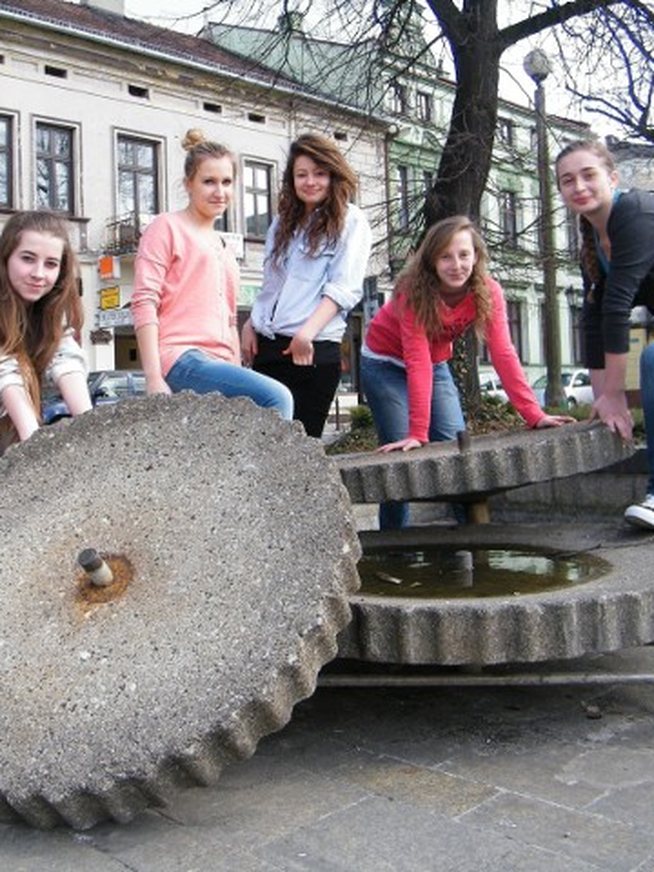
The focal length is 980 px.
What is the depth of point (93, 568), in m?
2.48
